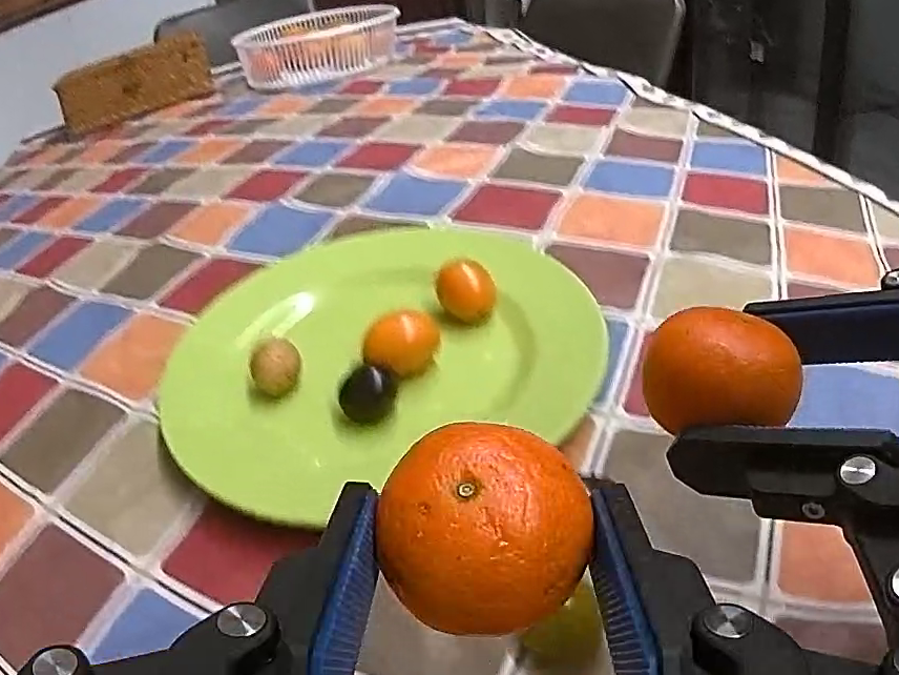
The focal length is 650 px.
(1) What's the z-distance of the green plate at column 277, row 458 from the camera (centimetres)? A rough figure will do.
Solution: Maybe 26 centimetres.
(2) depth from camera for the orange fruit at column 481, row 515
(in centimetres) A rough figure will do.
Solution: Close to 10 centimetres.
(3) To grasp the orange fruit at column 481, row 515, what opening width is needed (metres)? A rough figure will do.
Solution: Somewhere near 0.04 metres.
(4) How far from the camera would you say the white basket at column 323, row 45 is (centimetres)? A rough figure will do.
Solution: The camera is 84 centimetres from the white basket at column 323, row 45.
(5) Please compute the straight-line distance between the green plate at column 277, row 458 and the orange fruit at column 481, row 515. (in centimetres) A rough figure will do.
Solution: It comes to 19 centimetres.
